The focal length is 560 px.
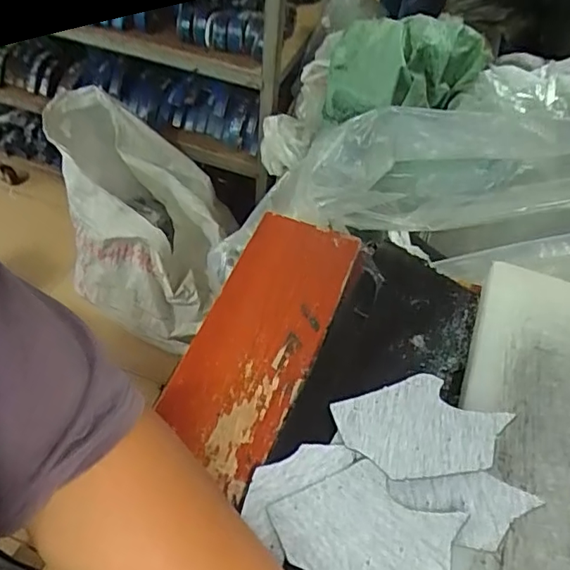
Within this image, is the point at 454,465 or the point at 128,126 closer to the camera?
the point at 454,465

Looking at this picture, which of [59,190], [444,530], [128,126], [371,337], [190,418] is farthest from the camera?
[59,190]

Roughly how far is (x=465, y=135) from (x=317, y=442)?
0.412 m

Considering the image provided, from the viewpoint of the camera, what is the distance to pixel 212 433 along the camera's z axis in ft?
1.475

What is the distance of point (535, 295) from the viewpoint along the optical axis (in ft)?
1.760

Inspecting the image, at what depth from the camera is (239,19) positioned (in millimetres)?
1157

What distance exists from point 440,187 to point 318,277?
11.75 inches

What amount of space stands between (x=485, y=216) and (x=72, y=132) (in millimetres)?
1030

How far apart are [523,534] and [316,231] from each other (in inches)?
13.21

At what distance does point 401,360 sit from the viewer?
0.521 meters

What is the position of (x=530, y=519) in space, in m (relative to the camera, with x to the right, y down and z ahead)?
(0.180, 0.172, 0.407)

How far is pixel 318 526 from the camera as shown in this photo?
413 millimetres

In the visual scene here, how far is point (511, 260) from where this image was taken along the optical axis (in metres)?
0.559

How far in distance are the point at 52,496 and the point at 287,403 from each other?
209 mm

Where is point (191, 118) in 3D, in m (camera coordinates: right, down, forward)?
(-0.247, -0.437, 1.461)

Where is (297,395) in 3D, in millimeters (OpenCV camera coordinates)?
(11, 95, 477)

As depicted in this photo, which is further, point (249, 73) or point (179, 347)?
point (179, 347)

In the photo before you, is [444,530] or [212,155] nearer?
[444,530]

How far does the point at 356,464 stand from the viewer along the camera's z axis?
0.446 m

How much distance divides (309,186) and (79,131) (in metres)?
0.839

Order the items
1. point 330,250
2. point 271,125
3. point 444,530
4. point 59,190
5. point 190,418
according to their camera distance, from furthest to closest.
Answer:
point 59,190 → point 271,125 → point 330,250 → point 190,418 → point 444,530

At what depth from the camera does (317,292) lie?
543 mm

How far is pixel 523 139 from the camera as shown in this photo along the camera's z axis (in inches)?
25.53
